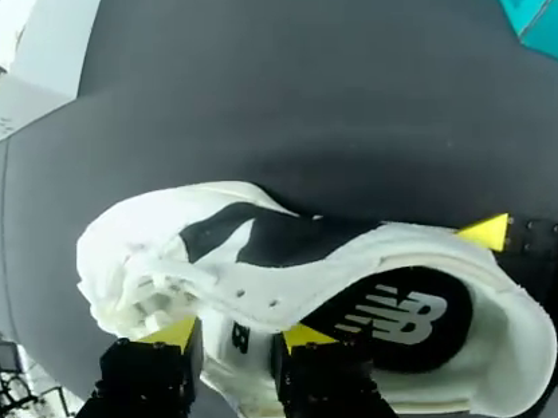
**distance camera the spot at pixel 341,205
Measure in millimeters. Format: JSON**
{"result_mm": 183}

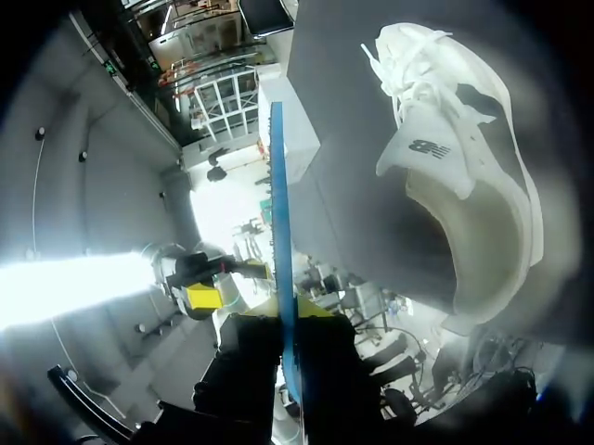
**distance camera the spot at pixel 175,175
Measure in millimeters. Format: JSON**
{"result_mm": 4526}

